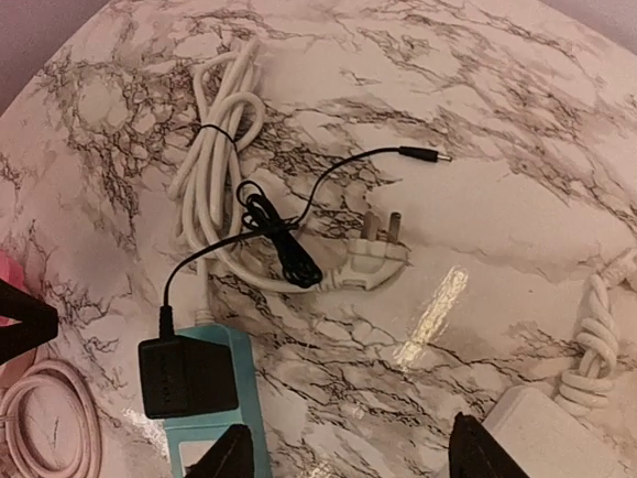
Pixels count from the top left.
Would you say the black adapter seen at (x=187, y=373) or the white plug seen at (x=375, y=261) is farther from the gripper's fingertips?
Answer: the white plug
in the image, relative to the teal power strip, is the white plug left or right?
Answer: right
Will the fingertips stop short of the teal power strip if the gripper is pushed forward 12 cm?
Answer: no
